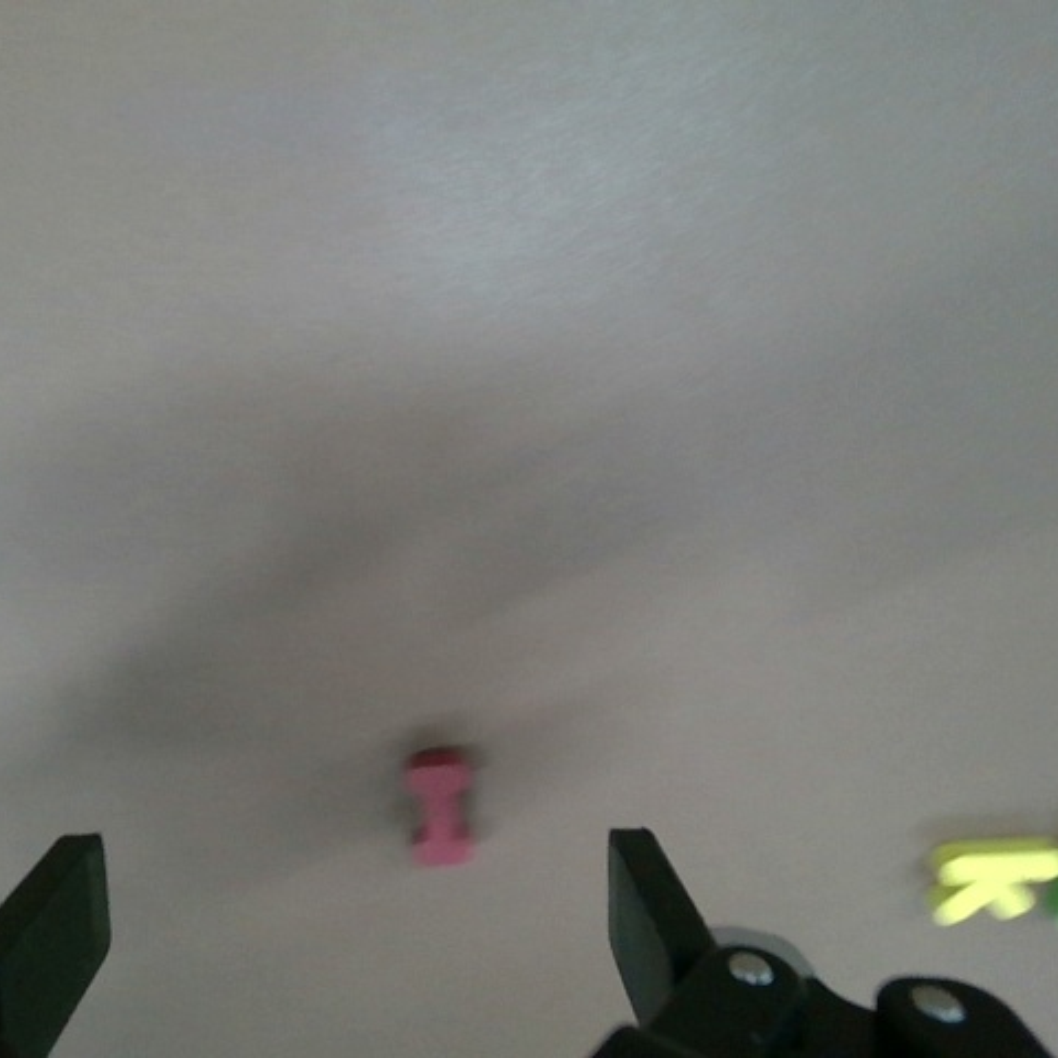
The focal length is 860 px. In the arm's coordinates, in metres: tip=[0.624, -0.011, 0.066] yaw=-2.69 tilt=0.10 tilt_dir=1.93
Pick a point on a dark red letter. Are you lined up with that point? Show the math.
Dark red letter: at (444, 803)
Where the gripper would land: (377, 702)
Gap right in the image ≈ 0.018 m
Gap up in the image ≈ -0.028 m
Image right, in the arm's axes = (cos(yaw), sin(yaw)) = (cos(-2.69), sin(-2.69)) = (-0.900, -0.436)
Image up, in the arm's axes = (-sin(yaw), cos(yaw)) = (0.436, -0.900)
Move = gap right * image right + gap up * image up = 0.018 * (-0.900, -0.436) + (-0.028) * (0.436, -0.900) = (-0.028, 0.017) m
New position = tip + move = (0.624, -0.011) + (-0.028, 0.017) = (0.596, 0.006) m
Distance to move = sqrt((-0.028)^2 + 0.017^2) = 0.033 m
Lined up (within 0.02 m)? 0.033 >= 0.02, so no
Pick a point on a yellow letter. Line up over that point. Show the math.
Yellow letter: at (997, 880)
Where the gripper would land: (377, 702)
Gap right in the image ≈ 0.176 m
Gap up in the image ≈ -0.058 m
Image right, in the arm's axes = (cos(yaw), sin(yaw)) = (cos(-2.69), sin(-2.69)) = (-0.900, -0.436)
Image up, in the arm's axes = (-sin(yaw), cos(yaw)) = (0.436, -0.900)
Move = gap right * image right + gap up * image up = 0.176 * (-0.900, -0.436) + (-0.058) * (0.436, -0.900) = (-0.184, -0.025) m
New position = tip + move = (0.624, -0.011) + (-0.184, -0.025) = (0.440, -0.036) m
Distance to move = sqrt((-0.184)^2 + (-0.025)^2) = 0.186 m
Lined up to begin with (within 0.02 m)? 0.186 >= 0.02, so no
